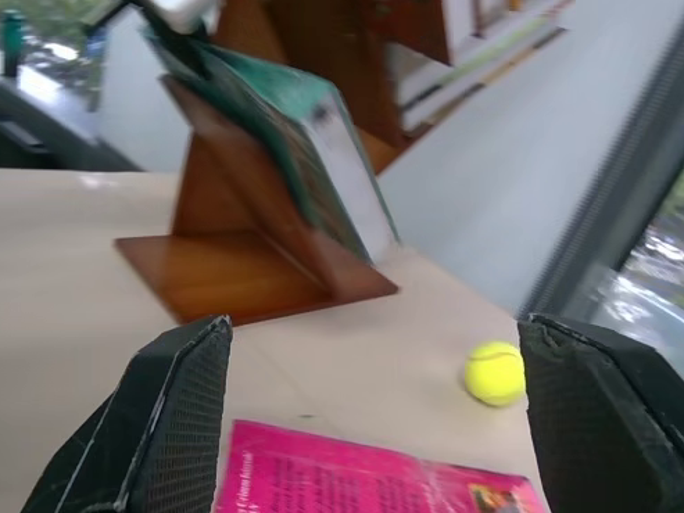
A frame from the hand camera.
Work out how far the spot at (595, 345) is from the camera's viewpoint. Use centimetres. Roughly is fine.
roughly 8 centimetres
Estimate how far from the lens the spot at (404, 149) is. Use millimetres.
roughly 540 millimetres
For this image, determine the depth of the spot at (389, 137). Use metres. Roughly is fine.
roughly 0.53 metres
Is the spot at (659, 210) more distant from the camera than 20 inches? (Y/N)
Y
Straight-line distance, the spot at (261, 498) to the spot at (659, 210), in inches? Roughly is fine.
roughly 33 inches
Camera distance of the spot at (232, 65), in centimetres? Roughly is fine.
roughly 36 centimetres
